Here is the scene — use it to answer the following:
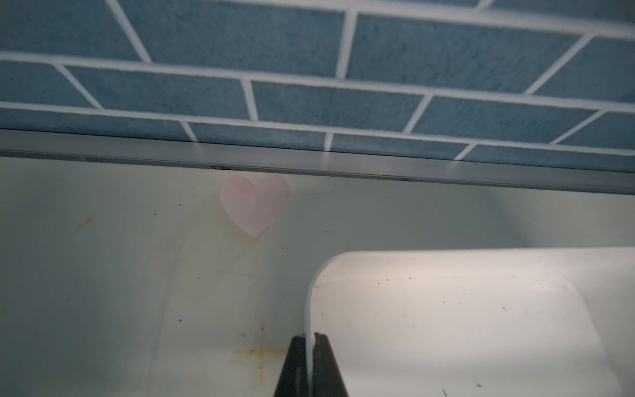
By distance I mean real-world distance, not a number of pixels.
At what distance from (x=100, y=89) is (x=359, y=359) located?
24.1cm

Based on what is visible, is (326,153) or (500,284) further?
(326,153)

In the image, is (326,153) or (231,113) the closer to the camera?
(231,113)

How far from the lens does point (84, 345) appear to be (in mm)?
130

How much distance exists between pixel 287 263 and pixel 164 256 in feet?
0.272

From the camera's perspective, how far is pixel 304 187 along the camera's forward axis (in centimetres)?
18.1

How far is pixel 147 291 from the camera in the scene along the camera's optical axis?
0.467 ft

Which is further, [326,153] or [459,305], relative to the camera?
[326,153]

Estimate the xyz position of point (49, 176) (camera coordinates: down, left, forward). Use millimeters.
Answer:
(-27, 202, 172)

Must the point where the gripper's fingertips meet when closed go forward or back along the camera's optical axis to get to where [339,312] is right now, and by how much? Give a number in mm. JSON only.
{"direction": "forward", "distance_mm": 44}

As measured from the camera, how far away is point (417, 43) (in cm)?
12.3

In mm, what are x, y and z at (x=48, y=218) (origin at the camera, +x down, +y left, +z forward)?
(3, 186, 157)

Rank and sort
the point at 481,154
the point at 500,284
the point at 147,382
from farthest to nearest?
the point at 481,154 > the point at 500,284 > the point at 147,382

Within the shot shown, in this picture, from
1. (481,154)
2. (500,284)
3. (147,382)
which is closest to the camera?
(147,382)

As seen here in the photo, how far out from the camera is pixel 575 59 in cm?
12.5

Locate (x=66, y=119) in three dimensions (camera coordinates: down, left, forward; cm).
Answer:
(-7.2, 20.1, 18.4)

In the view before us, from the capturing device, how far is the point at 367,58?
0.130 metres

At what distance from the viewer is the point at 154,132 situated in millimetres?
192

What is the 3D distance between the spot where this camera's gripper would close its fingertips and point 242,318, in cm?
6.2

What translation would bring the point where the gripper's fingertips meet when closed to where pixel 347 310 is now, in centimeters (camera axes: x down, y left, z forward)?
(0.7, -2.3, 4.4)

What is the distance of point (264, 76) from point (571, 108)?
0.689 feet

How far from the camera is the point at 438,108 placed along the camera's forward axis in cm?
15.8

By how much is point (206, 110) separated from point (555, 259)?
0.890ft

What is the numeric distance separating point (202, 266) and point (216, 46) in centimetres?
12.7

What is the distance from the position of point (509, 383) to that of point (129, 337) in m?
0.224

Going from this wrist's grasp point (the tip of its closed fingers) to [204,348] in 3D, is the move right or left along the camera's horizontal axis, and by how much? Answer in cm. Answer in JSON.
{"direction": "left", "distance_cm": 6.3}

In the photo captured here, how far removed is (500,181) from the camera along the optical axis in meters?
0.208
